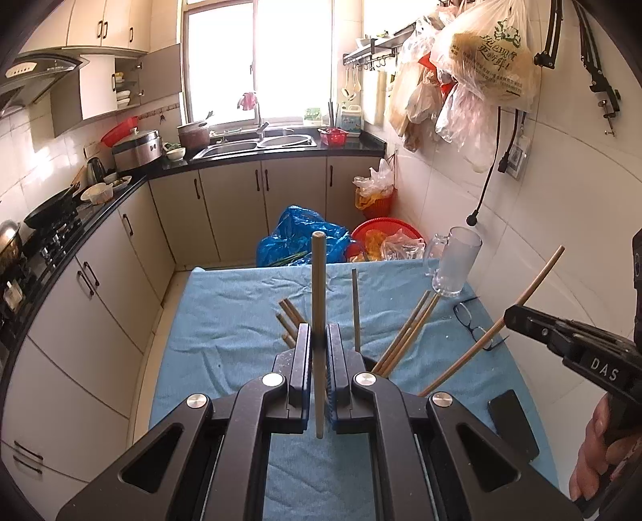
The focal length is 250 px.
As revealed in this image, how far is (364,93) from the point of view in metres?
1.309

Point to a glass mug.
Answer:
(458, 261)

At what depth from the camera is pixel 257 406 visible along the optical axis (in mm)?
65

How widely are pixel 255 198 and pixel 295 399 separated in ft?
4.647

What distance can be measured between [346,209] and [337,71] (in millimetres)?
1029

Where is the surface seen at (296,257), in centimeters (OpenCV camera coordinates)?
(-7.9, -3.3, 84.6)

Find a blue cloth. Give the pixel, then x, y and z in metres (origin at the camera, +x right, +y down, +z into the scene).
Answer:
(232, 328), at (-0.168, 0.118, 0.448)

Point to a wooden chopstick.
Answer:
(318, 289)

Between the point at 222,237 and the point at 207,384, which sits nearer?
the point at 207,384

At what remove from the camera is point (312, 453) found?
11.04 inches

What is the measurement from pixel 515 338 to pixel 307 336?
2.226 ft

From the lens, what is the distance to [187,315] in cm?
46.4

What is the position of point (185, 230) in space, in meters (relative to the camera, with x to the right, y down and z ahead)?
(-0.872, -0.239, 1.425)

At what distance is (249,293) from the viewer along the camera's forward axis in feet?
1.707

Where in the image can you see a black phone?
[513, 425]

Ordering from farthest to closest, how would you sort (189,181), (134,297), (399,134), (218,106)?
(218,106) > (189,181) > (134,297) > (399,134)

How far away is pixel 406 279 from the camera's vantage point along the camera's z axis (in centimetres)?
56.7

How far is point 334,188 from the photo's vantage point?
1.395 m

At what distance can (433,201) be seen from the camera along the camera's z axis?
2.900ft

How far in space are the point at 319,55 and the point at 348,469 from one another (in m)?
2.107
